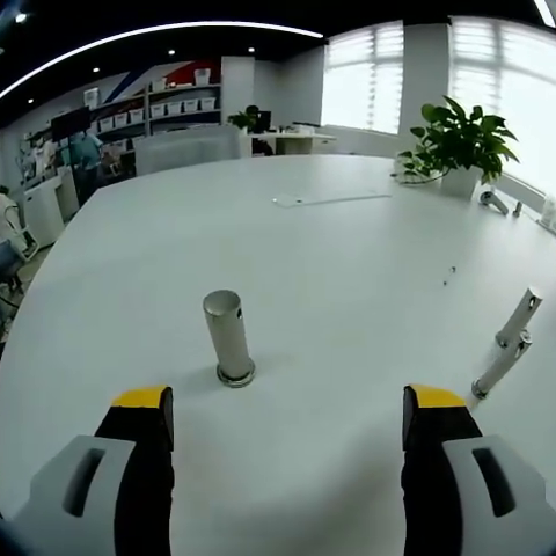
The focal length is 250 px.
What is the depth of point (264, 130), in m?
2.968
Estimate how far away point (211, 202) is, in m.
0.430
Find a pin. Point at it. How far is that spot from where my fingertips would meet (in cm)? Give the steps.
Where the fingertips would meet: pixel (289, 398), depth ≈ 11.6 cm
Pin: pixel (229, 336), depth ≈ 12.5 cm
Ahead = object depth − fingertip depth = 12.5 − 11.6 = 0.9 cm
Right of the fingertips ≈ -3.1 cm
Down from the fingertips ≈ -3.1 cm
Distance = √(ahead² + right² + down²) = √(0.9² + (-3.1)² + (-3.1)²) = 4.5 cm
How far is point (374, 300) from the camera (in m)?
0.221
